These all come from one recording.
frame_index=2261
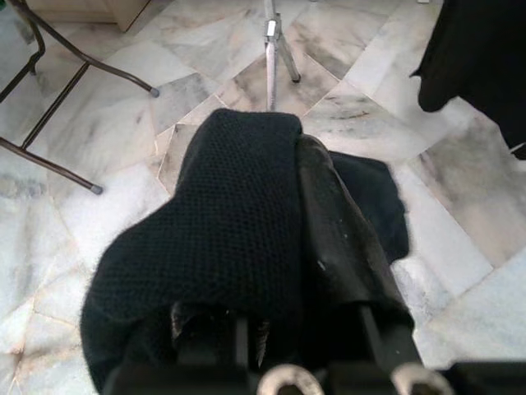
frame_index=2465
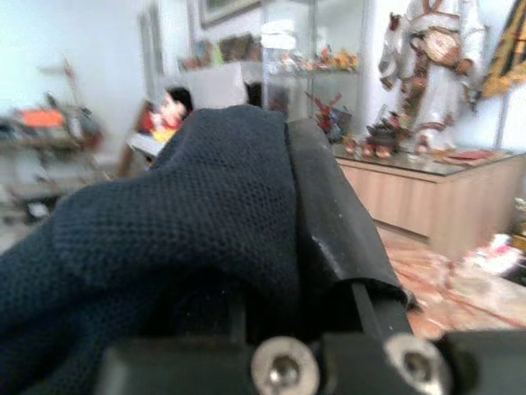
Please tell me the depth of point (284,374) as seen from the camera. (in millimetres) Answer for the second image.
About 60 millimeters.
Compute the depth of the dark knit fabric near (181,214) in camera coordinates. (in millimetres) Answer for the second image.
About 78 millimeters.
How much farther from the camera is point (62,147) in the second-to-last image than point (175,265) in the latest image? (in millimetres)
1023 millimeters.
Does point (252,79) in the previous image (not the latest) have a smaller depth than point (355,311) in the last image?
No.
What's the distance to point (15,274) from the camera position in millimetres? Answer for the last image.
About 73 millimeters.
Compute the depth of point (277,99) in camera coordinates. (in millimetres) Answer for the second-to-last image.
About 1051 millimeters.
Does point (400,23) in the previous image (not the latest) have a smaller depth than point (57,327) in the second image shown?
No.
